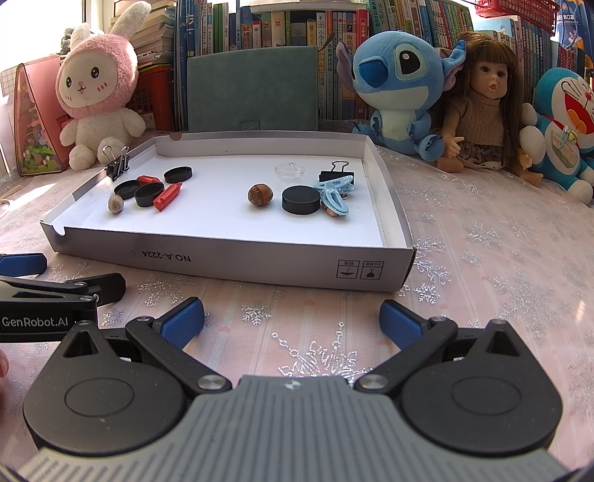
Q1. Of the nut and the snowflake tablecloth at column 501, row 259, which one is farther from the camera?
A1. The nut

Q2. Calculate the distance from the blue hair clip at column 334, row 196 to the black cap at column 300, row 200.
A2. 1.2 inches

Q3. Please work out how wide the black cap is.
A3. 1.3 inches

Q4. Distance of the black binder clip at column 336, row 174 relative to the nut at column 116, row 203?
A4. 8.7 inches

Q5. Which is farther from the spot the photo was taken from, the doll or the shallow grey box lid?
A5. The doll

